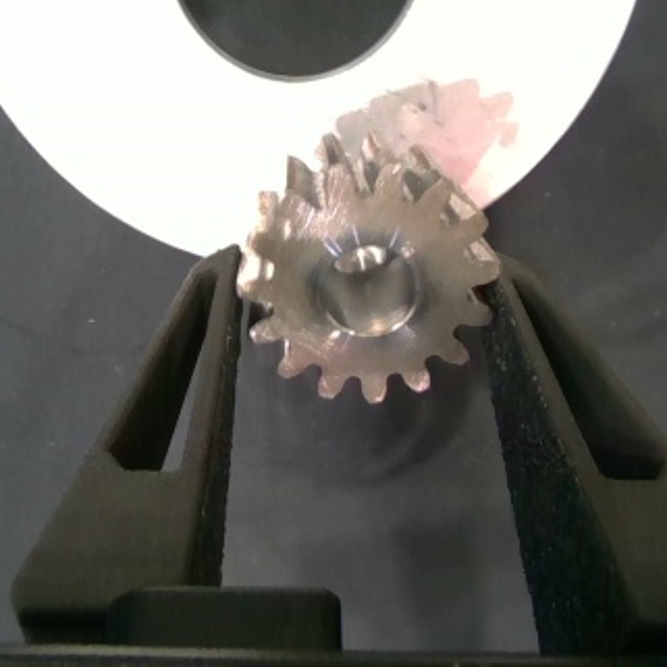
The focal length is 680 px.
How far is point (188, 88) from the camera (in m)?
0.138
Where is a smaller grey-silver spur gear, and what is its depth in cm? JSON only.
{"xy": [368, 258], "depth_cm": 11.1}
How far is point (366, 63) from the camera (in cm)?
13.9
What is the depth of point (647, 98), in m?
0.150
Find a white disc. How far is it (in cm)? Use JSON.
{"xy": [169, 129], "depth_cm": 14.2}
